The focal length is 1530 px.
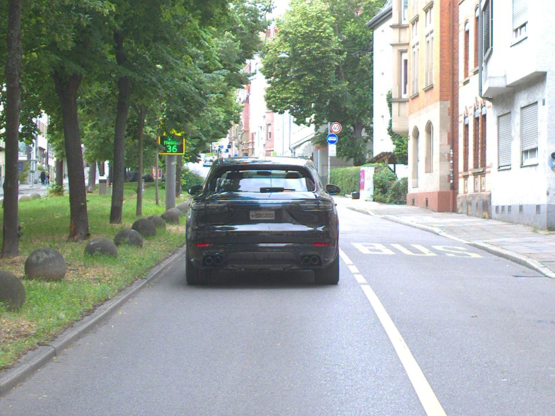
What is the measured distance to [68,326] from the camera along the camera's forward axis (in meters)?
13.5

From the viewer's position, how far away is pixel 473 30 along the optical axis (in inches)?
2225

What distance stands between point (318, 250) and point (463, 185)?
38440mm

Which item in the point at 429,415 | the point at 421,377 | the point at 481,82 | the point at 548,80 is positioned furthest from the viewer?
the point at 481,82

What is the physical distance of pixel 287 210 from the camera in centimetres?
1859

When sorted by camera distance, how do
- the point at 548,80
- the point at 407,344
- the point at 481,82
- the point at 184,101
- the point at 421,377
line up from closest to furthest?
the point at 421,377 < the point at 407,344 < the point at 548,80 < the point at 184,101 < the point at 481,82

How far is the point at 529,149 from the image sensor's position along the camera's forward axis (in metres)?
40.7

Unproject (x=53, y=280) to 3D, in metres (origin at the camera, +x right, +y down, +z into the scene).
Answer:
(-2.59, 0.83, 17.79)

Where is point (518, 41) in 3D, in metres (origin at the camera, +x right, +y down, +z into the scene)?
(6.46, -4.44, 40.77)

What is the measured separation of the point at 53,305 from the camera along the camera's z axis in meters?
14.5

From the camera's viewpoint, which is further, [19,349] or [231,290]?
[231,290]

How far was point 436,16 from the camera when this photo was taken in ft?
201

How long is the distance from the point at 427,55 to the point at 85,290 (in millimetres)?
48926

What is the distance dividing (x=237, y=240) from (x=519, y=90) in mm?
24483

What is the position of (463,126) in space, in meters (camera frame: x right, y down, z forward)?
(6.90, -2.98, 56.47)

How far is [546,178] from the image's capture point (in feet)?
125

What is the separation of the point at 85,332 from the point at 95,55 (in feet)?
45.1

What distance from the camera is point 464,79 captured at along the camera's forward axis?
185 ft

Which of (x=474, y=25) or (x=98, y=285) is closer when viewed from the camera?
(x=98, y=285)

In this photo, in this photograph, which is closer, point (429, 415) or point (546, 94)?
point (429, 415)

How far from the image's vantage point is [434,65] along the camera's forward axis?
6142 cm

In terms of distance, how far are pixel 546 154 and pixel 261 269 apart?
21386 millimetres

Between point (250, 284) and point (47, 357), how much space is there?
27.0 feet
